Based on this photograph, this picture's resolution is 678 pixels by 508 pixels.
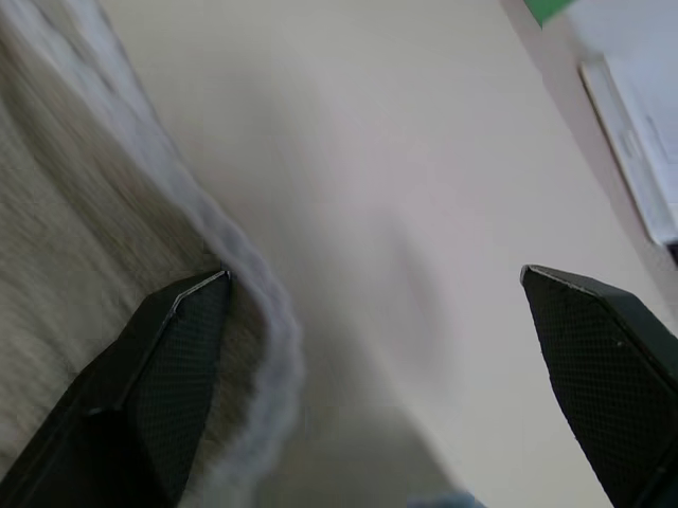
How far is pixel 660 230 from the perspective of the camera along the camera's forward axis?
393 mm

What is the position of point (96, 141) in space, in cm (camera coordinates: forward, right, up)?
(9.1, -5.2, 2.5)

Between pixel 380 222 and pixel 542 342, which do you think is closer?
pixel 542 342

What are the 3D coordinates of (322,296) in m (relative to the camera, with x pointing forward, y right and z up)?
(0.121, -0.003, -0.012)

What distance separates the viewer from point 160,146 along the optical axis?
0.101m

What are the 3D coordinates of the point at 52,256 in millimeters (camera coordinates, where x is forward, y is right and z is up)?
(78, -53, 0)

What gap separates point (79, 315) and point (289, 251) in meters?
0.054

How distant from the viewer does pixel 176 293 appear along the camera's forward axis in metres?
0.072

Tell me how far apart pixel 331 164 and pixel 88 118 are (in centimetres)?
7.4

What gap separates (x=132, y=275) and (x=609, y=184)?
0.421 meters

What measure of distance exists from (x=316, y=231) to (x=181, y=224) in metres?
0.043

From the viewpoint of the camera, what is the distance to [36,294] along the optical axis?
74 millimetres

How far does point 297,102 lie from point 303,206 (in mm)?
40

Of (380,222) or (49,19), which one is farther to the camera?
(380,222)

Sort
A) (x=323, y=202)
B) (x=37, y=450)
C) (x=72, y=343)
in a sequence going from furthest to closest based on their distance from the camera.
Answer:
(x=323, y=202)
(x=72, y=343)
(x=37, y=450)

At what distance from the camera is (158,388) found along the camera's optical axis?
0.204 feet

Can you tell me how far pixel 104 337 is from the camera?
3.14 inches

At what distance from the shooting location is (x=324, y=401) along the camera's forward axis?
4.28 inches

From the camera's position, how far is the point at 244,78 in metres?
0.128

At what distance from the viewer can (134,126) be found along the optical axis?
0.098 metres

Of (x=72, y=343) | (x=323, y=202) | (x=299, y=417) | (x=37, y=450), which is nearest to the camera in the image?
(x=37, y=450)

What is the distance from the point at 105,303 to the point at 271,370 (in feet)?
0.130

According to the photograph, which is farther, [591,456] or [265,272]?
[265,272]
